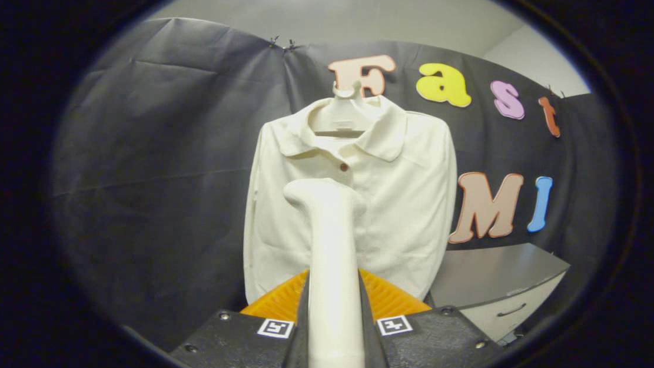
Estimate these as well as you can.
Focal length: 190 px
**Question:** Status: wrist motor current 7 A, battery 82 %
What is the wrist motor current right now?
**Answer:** 7 A

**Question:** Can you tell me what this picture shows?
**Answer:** A fisheye view from a gripper shows a cream collared garment on a white hanger in front of a black backdrop decorated with colourful letters.

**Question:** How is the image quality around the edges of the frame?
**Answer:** Dark, with fisheye distortion

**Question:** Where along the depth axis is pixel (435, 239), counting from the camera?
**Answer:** Depth: 28.1 cm.

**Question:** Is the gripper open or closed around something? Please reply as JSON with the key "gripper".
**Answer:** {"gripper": "closed around a white handle-like object"}

